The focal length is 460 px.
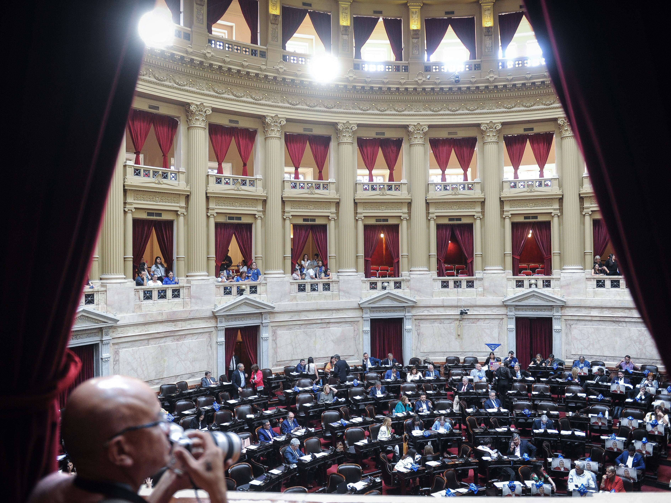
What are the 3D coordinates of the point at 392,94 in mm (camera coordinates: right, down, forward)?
(2704, -7530, 21827)

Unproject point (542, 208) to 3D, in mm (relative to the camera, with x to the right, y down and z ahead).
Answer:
(9857, -2025, 21674)

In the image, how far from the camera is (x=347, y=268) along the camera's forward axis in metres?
21.3

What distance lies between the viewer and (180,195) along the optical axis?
18696mm

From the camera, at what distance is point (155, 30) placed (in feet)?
54.4

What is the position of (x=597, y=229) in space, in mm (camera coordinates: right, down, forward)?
(12227, -1008, 21253)

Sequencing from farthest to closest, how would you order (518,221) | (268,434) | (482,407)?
(518,221), (482,407), (268,434)

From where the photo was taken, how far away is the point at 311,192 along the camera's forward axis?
69.5 ft

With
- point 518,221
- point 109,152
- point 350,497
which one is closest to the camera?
point 109,152

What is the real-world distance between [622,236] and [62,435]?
2767 mm

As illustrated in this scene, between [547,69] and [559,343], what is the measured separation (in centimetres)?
2068

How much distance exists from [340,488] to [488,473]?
3.72m

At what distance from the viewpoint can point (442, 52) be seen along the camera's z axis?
2456cm

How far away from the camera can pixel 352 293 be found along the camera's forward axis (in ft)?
69.0

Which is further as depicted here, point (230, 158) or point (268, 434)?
point (230, 158)

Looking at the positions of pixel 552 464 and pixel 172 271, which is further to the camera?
pixel 172 271

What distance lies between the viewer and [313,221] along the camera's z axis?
851 inches

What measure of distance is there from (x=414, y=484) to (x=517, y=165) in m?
17.4

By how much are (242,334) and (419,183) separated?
10.9 m

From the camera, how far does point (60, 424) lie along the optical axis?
7.03ft

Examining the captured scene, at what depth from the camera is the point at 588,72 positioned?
7.27 ft

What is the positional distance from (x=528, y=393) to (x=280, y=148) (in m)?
14.3

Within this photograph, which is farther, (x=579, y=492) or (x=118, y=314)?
(x=118, y=314)
